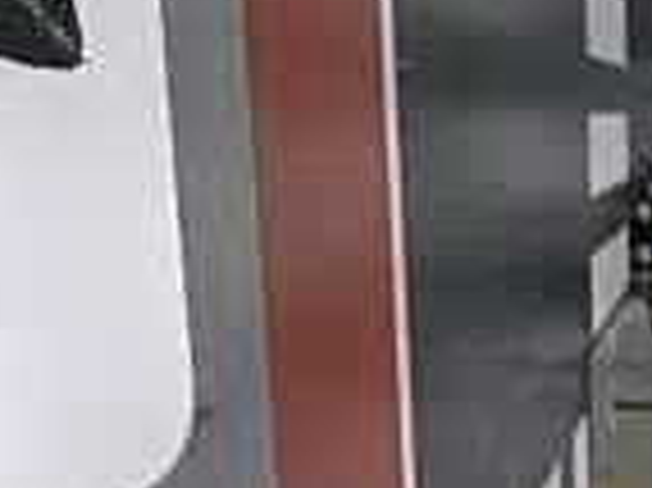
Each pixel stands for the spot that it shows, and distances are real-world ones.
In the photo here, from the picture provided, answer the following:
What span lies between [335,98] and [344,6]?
0.266 metres

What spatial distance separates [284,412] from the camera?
7.755 feet

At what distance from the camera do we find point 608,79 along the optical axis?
23.972ft

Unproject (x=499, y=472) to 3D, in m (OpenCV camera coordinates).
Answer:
(0.770, 1.010, 4.287)

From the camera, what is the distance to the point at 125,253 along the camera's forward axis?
0.454 m

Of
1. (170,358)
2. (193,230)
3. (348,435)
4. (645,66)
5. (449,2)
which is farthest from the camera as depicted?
(645,66)

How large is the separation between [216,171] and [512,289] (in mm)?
2710

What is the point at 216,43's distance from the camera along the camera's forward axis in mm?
2086

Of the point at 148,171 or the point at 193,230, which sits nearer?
the point at 148,171

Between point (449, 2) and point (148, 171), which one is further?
point (449, 2)

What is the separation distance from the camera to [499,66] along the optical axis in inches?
169.20

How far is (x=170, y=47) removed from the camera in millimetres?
1934

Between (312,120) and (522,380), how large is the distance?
255.2 centimetres

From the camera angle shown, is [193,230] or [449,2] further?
[449,2]

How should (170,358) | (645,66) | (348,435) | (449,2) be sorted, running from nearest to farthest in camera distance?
(170,358) < (348,435) < (449,2) < (645,66)

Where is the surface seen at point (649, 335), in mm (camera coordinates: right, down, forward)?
(2895, 814, 8530)

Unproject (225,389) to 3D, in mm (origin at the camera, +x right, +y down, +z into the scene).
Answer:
(-202, 307, 2106)

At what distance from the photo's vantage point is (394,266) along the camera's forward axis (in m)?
3.058

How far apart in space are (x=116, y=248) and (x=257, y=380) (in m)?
1.814

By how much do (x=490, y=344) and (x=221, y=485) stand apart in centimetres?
223.7

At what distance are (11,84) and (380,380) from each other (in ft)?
8.560

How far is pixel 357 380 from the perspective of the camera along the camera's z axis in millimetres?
2792

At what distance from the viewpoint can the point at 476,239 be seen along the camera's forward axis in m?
3.925
